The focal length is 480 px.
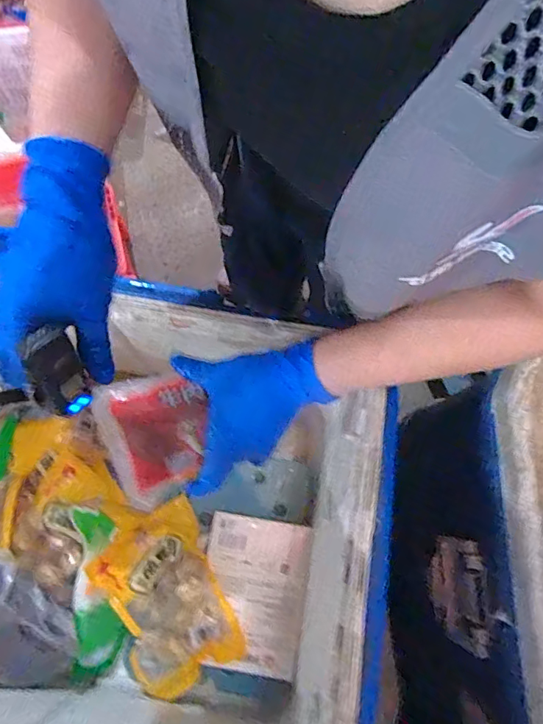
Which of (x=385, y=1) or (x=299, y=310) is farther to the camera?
(x=299, y=310)

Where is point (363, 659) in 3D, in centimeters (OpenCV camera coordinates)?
(8.0, 26.1, 42.4)

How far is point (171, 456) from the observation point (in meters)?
0.483

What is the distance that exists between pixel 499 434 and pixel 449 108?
38.2 centimetres

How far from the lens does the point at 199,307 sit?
0.504 metres

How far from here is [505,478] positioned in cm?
46.7

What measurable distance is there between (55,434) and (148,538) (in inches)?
8.15

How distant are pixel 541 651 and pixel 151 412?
408mm

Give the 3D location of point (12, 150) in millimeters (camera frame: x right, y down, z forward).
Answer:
(-782, -640, 1459)

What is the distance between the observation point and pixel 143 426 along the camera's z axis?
48.0 centimetres

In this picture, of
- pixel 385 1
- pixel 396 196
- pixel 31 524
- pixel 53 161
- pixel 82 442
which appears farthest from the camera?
pixel 82 442

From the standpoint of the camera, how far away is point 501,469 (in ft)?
1.549

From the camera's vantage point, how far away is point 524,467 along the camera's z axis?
17.73 inches

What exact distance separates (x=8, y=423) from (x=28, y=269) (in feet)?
1.509

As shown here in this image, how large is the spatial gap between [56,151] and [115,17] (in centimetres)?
9.5

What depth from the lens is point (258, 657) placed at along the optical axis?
25.45 inches

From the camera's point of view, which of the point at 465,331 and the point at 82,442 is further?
the point at 82,442

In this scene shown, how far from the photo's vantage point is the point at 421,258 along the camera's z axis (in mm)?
271

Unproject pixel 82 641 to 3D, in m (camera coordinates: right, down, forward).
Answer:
(-0.262, 0.387, 0.666)

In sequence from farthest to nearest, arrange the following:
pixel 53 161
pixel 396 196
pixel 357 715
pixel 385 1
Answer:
pixel 357 715
pixel 53 161
pixel 396 196
pixel 385 1

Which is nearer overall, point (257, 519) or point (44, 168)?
point (44, 168)

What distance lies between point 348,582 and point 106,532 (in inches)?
15.21

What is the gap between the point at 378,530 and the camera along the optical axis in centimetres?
44.9
